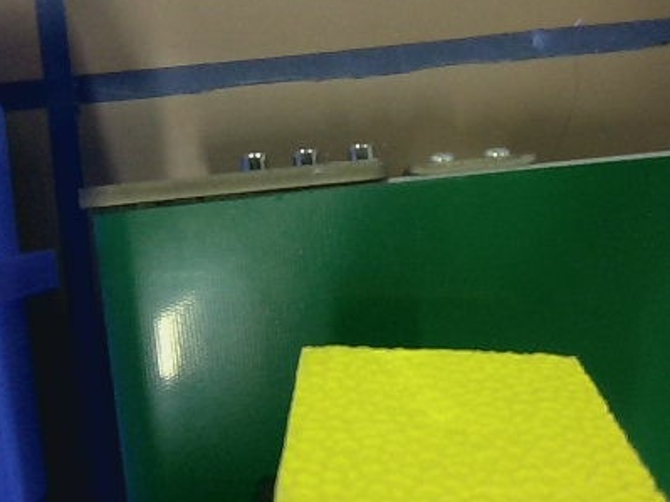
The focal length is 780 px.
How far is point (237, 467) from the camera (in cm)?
20.5
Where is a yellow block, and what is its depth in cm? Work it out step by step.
Pixel: (467, 492)
Endpoints: (277, 491), (657, 491)
Size in the image = 657 - 277 = 380 px
True size: about 6.5 cm
Distance from the camera = focal length * true size / size in the image = 780 * 6.5 / 380 = 13.3 cm
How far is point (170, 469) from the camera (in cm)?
20.6
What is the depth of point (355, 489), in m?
0.13
